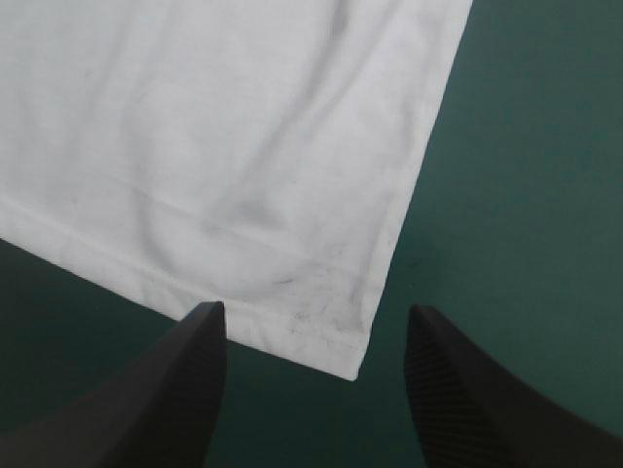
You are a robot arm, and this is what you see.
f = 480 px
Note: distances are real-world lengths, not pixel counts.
The vector from the spot at column 470, row 70 to the spot at column 359, row 442 has a length of 0.194 m.
Seen from the camera, the spot at column 237, row 438 lies at a depth of 0.254 m.
The distance separating the spot at column 237, row 438 and the spot at column 462, row 224 is roughly 0.161 m.
From the viewpoint of this photo, the spot at column 45, row 177 is 0.256 m away.
